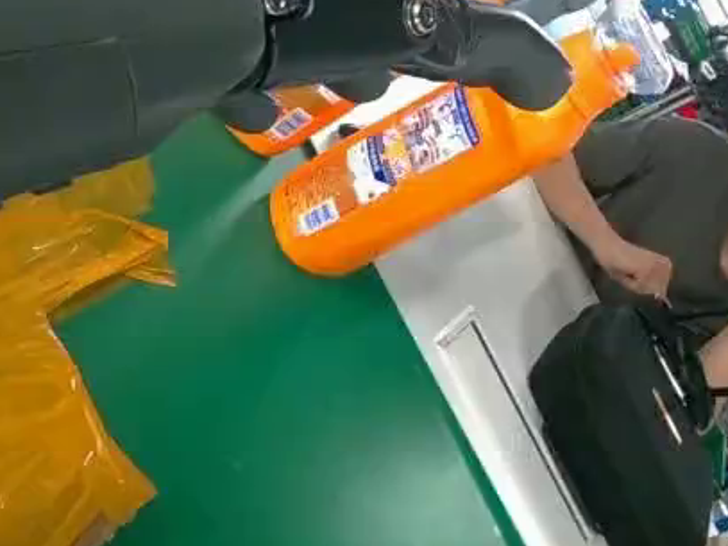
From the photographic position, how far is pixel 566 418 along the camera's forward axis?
82.3cm

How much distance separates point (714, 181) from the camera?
1.20 m

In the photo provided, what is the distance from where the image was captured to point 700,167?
3.980ft

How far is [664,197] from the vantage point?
121.5 cm

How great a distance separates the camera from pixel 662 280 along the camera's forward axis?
1.16 metres

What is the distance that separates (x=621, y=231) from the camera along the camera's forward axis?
48.31 inches

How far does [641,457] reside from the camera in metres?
0.80

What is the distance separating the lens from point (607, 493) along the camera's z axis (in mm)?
807

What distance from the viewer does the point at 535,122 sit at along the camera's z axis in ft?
1.58
